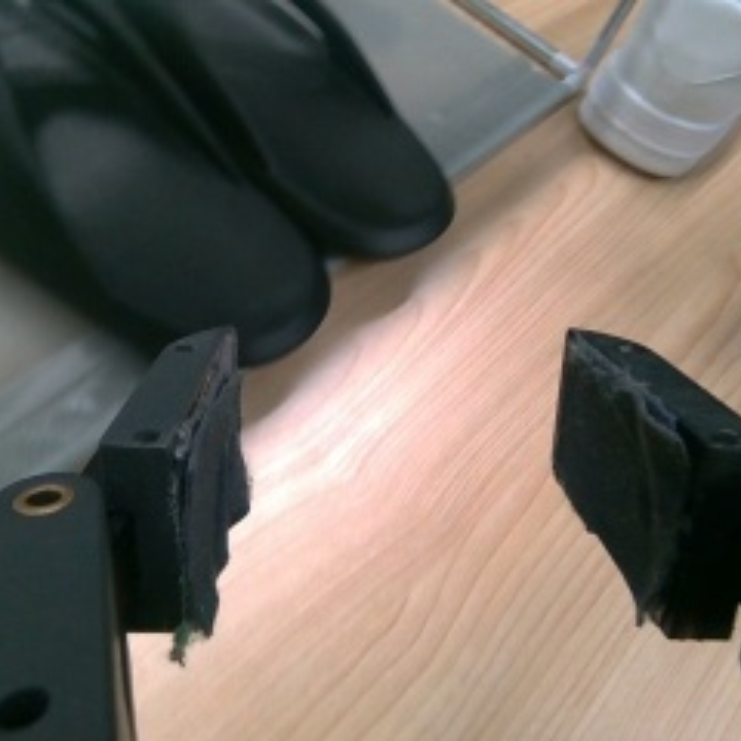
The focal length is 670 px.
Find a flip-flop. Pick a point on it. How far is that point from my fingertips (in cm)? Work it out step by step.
Where the fingertips would meet: pixel (393, 382), depth ~ 11.2 cm
Flip-flop: pixel (177, 254), depth ~ 27.0 cm
Ahead = object depth - fingertip depth = 27.0 - 11.2 = 15.8 cm
Right of the fingertips ~ -7.3 cm
Down from the fingertips ~ -4.9 cm
Total distance = sqrt(ahead**2 + right**2 + down**2) = sqrt(15.8**2 + (-7.3)**2 + (-4.9)**2) = 18.1 cm
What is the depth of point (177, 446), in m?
0.074
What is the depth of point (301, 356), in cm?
30.1
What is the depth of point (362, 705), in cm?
23.6
